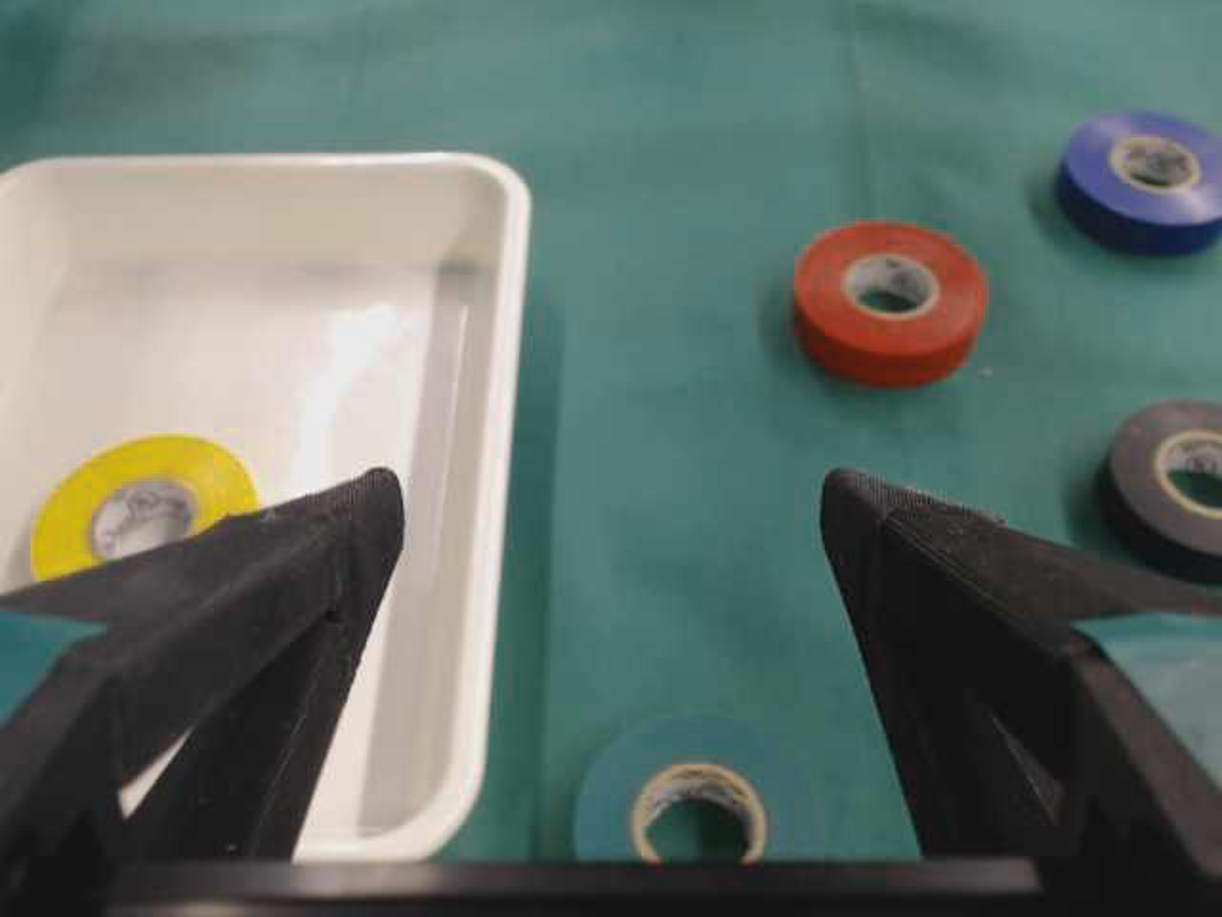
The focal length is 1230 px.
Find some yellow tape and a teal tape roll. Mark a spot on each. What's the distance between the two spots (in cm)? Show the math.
Yellow tape: at (163, 486), depth ≈ 42.8 cm
Teal tape roll: at (676, 759), depth ≈ 36.8 cm
Difference across the image ≈ 19.2 cm
Depth difference = 42.8 - 36.8 = 6.0 cm
Distance = sqrt(difference across the image^2 + depth difference^2) = sqrt(19.2^2 + 6.0^2) = 20.1 cm
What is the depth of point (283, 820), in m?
0.131
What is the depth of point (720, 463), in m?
0.453
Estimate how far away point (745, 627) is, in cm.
40.9
